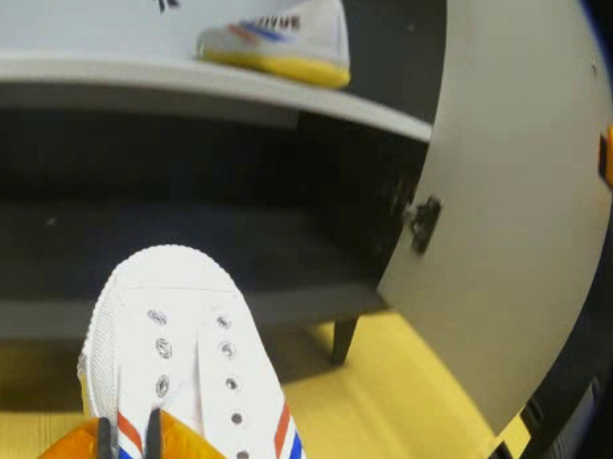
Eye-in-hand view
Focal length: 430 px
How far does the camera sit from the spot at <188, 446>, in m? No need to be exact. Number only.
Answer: 0.10
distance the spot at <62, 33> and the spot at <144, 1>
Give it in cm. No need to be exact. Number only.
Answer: 10
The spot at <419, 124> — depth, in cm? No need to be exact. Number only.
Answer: 37
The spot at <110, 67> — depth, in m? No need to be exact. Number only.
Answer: 0.18
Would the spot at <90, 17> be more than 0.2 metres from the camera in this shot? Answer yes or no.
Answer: yes
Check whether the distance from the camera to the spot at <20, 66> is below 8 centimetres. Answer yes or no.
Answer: no
